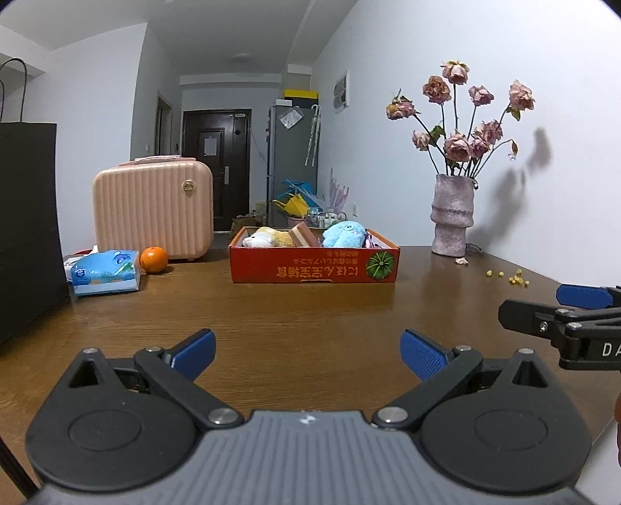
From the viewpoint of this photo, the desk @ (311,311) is 0.44 meters away.
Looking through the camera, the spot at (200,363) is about 0.12 meters away.
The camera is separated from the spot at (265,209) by 4.78 meters.
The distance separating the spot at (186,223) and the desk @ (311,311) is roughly 0.38 meters.
